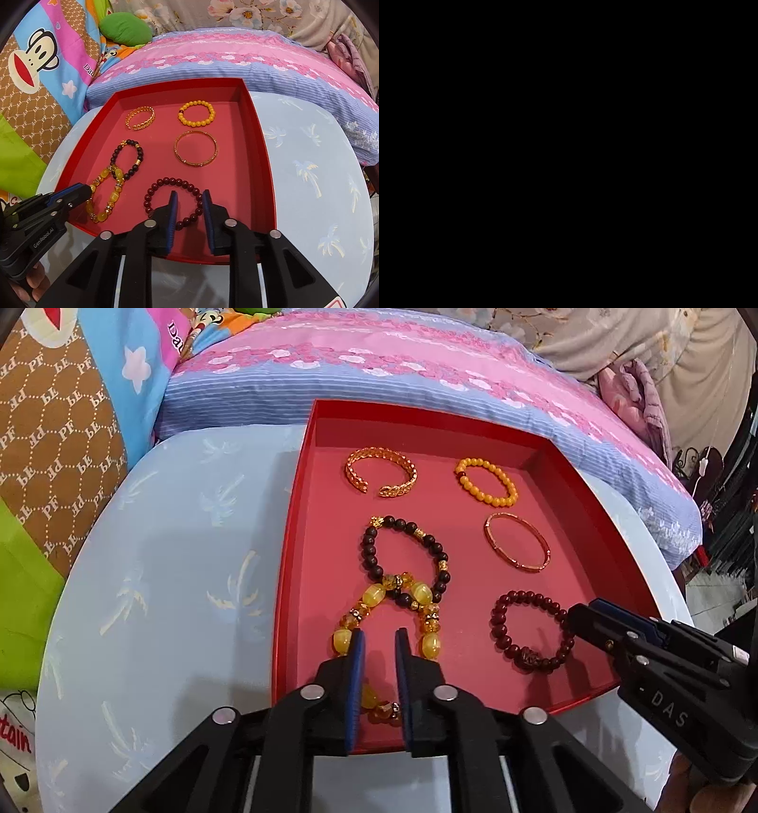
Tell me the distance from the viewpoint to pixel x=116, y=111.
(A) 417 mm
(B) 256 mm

B

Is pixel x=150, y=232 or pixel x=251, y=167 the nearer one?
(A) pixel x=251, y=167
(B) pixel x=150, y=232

B

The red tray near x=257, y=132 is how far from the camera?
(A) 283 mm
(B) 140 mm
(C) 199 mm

B

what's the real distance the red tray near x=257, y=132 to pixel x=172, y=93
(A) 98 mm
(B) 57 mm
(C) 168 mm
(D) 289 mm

C

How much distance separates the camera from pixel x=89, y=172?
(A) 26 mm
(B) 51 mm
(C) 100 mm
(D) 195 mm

D

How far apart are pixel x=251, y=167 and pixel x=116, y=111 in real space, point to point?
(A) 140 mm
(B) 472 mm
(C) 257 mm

C

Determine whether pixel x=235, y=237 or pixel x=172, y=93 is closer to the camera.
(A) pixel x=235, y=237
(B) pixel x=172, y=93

A

